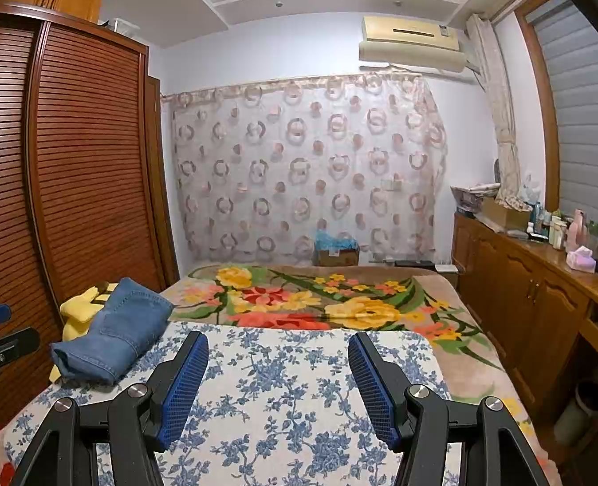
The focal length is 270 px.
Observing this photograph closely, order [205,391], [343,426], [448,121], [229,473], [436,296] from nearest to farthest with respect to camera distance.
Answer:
[229,473], [343,426], [205,391], [436,296], [448,121]

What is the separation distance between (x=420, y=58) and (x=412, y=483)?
2.360 m

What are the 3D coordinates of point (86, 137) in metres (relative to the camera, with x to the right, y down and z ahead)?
(-0.849, -0.463, 0.804)

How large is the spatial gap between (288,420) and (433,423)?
0.299 metres

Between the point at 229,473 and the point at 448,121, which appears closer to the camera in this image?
the point at 229,473

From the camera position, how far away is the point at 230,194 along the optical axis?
2.164 m

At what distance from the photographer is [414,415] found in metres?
0.068

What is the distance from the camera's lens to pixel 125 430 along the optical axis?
0.051m

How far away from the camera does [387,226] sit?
2.090m

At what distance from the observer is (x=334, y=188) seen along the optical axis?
82.37 inches

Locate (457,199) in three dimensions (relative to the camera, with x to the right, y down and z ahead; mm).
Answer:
(1321, -387, 1985)

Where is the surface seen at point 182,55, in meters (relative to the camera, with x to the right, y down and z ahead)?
(-1.011, -1.767, 1.915)

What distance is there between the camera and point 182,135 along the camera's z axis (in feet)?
6.808

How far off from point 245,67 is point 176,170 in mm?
1074

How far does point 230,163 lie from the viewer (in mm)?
2105

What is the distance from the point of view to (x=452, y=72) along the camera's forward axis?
1.690 m

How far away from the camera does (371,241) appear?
2142mm

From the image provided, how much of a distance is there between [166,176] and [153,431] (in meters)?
2.415

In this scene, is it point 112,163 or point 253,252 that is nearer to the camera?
point 112,163

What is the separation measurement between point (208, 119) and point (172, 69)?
70.9 cm

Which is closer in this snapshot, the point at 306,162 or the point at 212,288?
the point at 212,288

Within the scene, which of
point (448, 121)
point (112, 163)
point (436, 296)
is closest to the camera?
point (112, 163)

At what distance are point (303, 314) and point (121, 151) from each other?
1120mm
